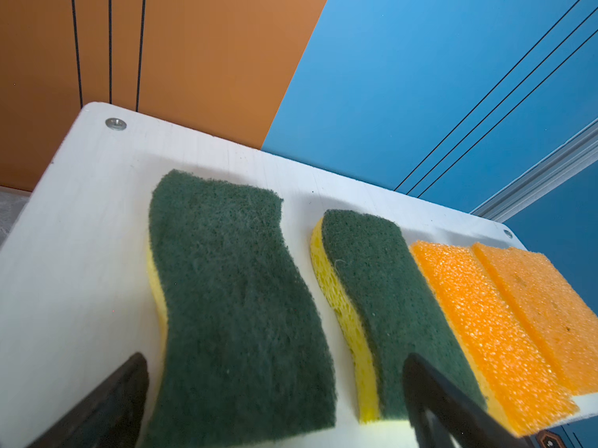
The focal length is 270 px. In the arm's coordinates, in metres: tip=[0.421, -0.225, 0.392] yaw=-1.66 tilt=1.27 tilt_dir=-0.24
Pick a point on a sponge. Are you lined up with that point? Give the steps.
Sponge: pixel (247, 386)
Spot straight below the gripper: (268, 375)
Error right in the picture ≈ -0.008 m
Error up in the picture ≈ -0.004 m
Picture right, in the arm's axes = (cos(yaw), sin(yaw)) = (cos(-1.66), sin(-1.66)) = (-0.089, -0.996)
Picture up, in the arm's axes = (-sin(yaw), cos(yaw)) = (0.996, -0.089)
Move = error right × picture right + error up × picture up = -0.008 × (-0.089, -0.996) + (-0.004) × (0.996, -0.089) = (-0.003, 0.008) m
New position = tip + move = (0.421, -0.225) + (-0.003, 0.008) = (0.418, -0.217) m
Distance to move = √((-0.003)² + 0.008²) = 0.009 m
Lined up (within 0.02 m)? 0.009 < 0.02, so yes
